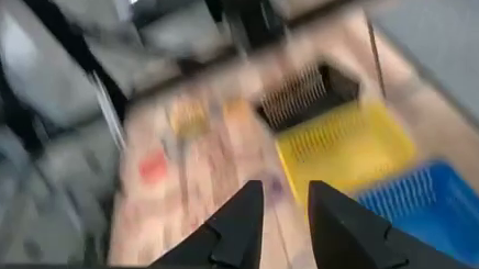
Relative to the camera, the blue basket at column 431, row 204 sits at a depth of 41.6 centimeters.
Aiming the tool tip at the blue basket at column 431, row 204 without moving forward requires 19.9 centimeters to the right and 16.9 centimeters down.
